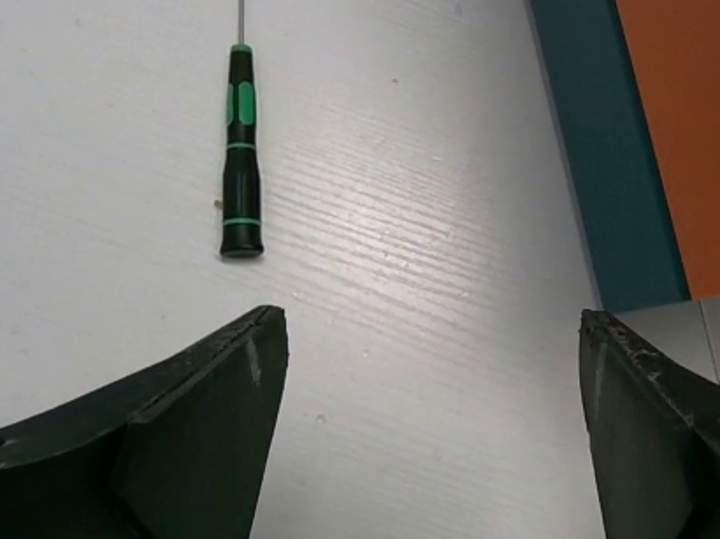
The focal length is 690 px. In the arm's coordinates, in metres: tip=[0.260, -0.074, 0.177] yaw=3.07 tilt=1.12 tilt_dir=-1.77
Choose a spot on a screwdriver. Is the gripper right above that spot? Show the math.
Screwdriver: at (243, 241)
Going straight down, the gripper lands at: (354, 364)
Error right in the picture ≈ -0.050 m
Error up in the picture ≈ 0.051 m
Picture right, in the arm's axes = (cos(yaw), sin(yaw)) = (cos(3.07), sin(3.07)) = (-0.997, 0.072)
Picture up, in the arm's axes = (-sin(yaw), cos(yaw)) = (-0.072, -0.997)
Move = error right × picture right + error up × picture up = -0.050 × (-0.997, 0.072) + 0.051 × (-0.072, -0.997) = (0.046, -0.054) m
New position = tip + move = (0.260, -0.074) + (0.046, -0.054) = (0.306, -0.128) m
Distance to move = √(0.046² + (-0.054)²) = 0.071 m
Lined up (within 0.02 m)? 0.071 ≥ 0.02, so no
